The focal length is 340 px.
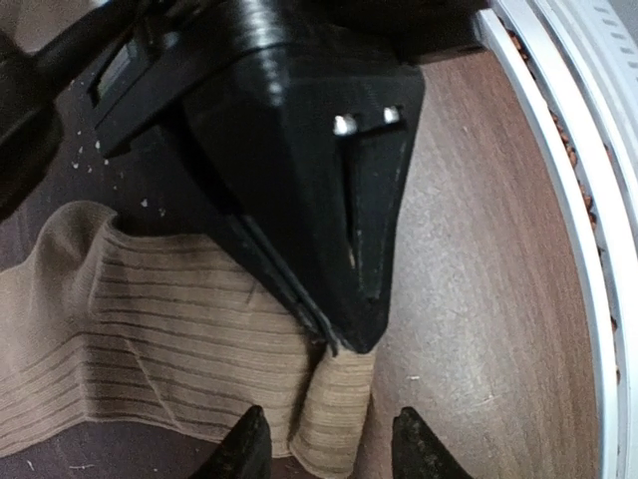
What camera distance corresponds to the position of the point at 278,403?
10.4cm

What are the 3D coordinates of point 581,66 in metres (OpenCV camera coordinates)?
(0.138, -0.099, 0.127)

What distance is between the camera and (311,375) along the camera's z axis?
105 mm

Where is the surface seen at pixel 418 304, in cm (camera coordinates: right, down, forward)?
(3.2, 2.0, 11.6)

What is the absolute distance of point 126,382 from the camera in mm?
108

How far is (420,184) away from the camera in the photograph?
0.12 meters

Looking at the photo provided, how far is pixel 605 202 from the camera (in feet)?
0.40

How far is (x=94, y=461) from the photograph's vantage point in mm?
105

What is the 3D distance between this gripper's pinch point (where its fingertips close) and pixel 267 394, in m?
0.03

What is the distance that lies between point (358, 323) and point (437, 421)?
6.2 centimetres

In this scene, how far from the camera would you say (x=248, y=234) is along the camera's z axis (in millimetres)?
72

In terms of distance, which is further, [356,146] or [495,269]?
[495,269]

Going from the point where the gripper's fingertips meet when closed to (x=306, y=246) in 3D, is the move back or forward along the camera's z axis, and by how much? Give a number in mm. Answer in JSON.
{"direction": "back", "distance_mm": 29}

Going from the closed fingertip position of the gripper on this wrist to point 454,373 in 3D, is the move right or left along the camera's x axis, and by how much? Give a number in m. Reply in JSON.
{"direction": "right", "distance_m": 0.046}

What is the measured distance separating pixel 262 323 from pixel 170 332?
3.5 cm

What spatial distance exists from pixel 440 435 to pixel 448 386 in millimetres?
21

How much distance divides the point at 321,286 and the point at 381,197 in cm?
2.9

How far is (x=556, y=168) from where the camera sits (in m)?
0.12

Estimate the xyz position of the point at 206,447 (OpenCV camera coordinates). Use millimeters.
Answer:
(-47, 76, 109)

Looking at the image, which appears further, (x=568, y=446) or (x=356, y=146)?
(x=568, y=446)

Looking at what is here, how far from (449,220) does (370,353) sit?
0.06 m

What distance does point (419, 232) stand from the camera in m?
0.12

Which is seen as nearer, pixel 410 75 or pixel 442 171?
pixel 410 75

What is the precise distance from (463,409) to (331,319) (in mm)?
72

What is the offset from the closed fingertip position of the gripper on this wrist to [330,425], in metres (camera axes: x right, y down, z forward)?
(0.000, 0.003, 0.003)
